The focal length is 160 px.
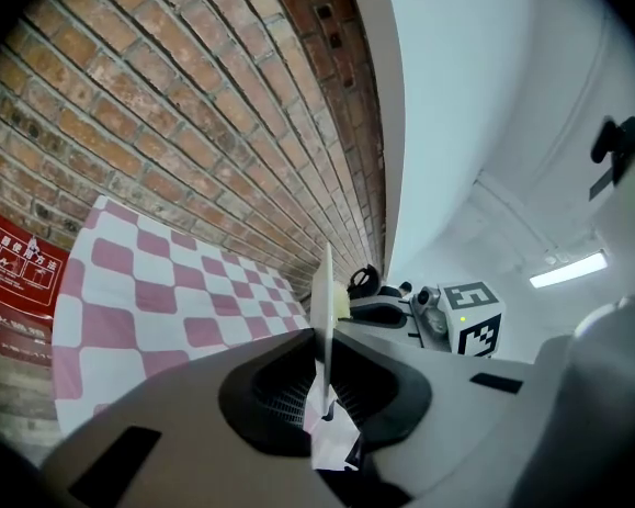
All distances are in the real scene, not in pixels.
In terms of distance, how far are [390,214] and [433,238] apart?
243.7cm

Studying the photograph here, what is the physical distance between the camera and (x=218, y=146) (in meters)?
0.304

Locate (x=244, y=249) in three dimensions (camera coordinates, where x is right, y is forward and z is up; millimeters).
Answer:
(-280, 603, 15)

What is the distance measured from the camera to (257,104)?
0.277 metres

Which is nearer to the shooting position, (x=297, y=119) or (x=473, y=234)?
(x=297, y=119)

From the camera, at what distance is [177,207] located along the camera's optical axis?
0.346 metres

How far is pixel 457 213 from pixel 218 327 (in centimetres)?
337.7

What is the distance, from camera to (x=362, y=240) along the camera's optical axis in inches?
46.30

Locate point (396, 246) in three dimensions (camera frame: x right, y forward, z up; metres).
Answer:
(0.646, 1.282, 0.060)

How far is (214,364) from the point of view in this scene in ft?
0.201

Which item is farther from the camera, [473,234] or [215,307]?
[473,234]

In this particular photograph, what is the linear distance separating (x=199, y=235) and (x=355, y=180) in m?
0.616

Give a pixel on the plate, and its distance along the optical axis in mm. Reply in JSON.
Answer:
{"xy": [324, 289], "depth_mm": 110}

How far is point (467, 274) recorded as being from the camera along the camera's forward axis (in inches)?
95.19

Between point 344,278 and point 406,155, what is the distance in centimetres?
132.7

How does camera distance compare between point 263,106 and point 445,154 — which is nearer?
point 263,106

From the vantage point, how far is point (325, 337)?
9.5 cm

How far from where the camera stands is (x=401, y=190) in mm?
620
